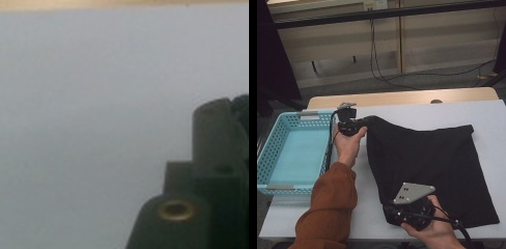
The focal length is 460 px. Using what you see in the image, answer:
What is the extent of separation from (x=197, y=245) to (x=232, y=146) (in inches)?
1.18

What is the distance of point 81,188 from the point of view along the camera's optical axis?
0.619 ft

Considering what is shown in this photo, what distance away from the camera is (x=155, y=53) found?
24.6cm

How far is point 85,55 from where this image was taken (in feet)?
0.771

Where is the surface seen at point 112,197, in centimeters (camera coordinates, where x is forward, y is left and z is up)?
(18.9, 0.4, -2.9)

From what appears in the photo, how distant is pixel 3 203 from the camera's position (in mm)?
179

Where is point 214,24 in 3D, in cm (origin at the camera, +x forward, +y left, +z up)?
(27.5, -5.5, 6.2)

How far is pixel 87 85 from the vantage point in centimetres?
22.3

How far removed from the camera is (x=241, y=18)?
11.26 inches

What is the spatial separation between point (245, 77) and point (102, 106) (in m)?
0.087

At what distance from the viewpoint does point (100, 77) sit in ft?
0.748

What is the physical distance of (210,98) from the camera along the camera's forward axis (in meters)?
0.235

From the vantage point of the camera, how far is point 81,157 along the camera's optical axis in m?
0.197

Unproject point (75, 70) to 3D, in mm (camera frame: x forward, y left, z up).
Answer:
(228, 23, 26)

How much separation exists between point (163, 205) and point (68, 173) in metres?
0.121
